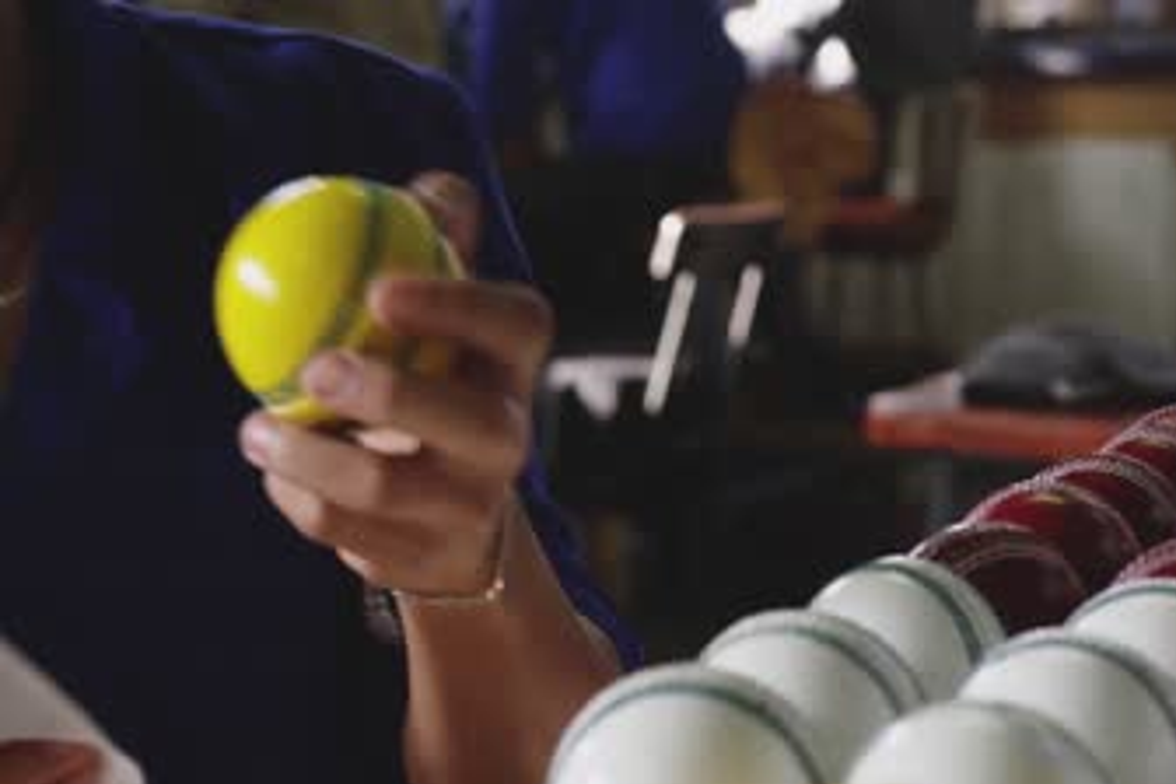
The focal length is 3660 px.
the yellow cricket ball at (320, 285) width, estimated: 8 cm
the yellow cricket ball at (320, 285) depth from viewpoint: 110 cm
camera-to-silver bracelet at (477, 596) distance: 127 cm
